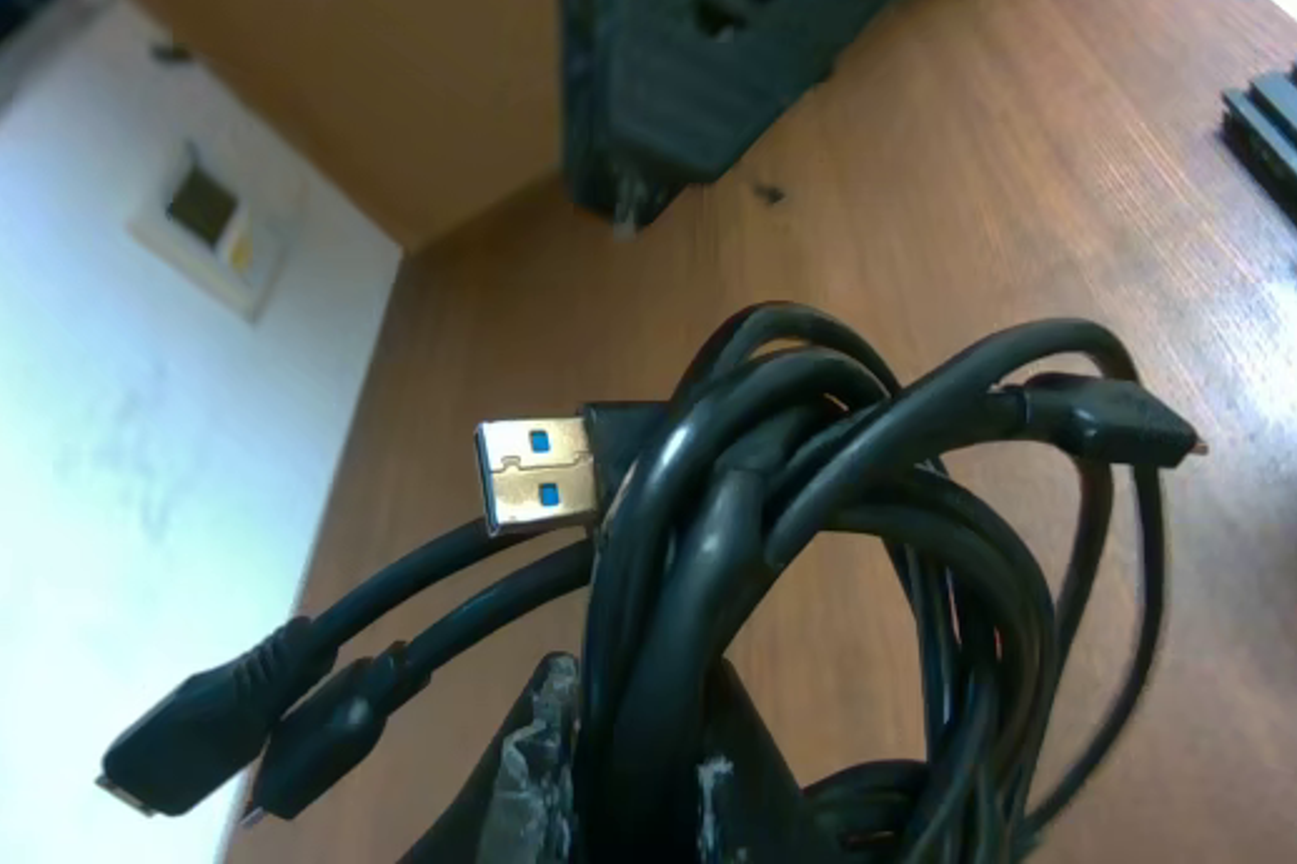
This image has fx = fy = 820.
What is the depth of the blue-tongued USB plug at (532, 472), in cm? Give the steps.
Physical span ≈ 1.3 cm
Endpoints: (483, 480), (592, 464)
Span in the image = √((592 − 483)² + (480 − 464)²) = 110 px
Distance from the camera = focal length × physical span ÷ span in the image = 820 × 1.3 ÷ 110 = 9.7 cm
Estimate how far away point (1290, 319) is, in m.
0.384
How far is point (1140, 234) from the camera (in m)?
0.455
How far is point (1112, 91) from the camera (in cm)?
52.6
